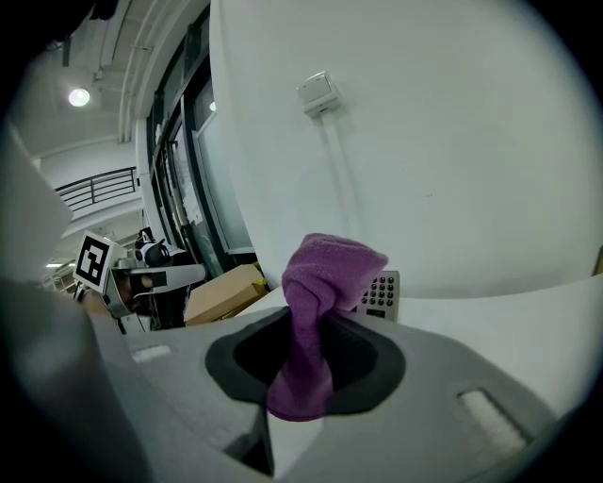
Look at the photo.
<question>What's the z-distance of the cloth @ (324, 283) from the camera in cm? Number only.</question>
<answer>9.6</answer>
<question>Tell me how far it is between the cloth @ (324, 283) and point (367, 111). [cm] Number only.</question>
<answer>35.9</answer>
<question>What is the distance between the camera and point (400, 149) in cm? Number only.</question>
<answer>23.2</answer>
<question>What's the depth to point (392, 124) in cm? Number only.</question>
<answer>22.0</answer>
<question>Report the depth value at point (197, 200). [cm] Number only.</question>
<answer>116.4</answer>
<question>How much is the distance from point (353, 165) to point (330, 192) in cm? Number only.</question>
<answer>8.5</answer>
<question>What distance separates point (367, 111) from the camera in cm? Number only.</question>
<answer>23.3</answer>
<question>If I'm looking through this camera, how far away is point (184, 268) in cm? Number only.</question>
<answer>15.8</answer>
